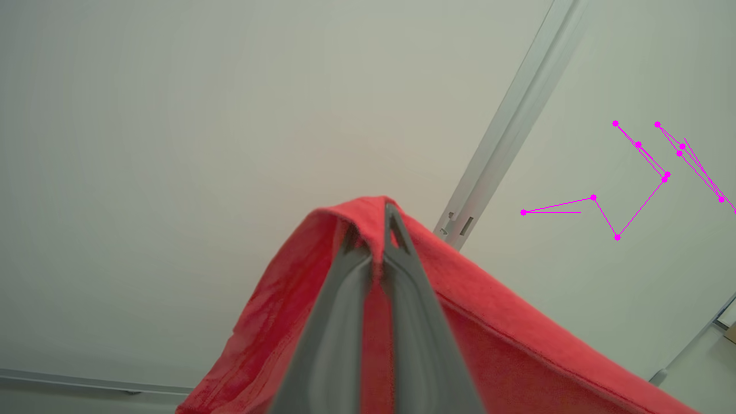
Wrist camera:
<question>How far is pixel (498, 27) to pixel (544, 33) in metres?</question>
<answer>0.047m</answer>
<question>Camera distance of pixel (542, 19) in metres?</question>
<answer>0.279m</answer>
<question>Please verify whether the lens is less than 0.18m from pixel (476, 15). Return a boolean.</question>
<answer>false</answer>
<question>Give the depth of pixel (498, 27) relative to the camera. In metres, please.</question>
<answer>0.299m</answer>
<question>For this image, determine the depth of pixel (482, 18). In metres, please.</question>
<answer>0.293m</answer>
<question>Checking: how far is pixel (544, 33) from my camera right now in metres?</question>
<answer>0.288m</answer>
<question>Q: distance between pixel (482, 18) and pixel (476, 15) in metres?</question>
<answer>0.007m</answer>
